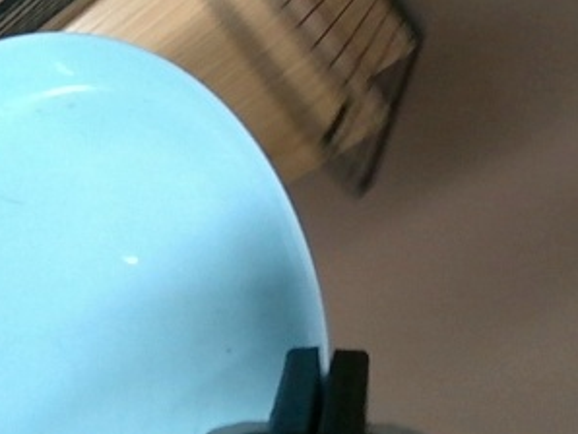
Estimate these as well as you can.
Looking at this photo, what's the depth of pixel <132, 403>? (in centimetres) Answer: 20.1
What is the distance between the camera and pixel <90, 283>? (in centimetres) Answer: 20.6
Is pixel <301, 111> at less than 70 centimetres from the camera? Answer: yes
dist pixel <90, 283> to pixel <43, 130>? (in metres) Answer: 0.043
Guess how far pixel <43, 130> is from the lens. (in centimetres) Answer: 20.8
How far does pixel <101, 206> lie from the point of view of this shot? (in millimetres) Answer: 204
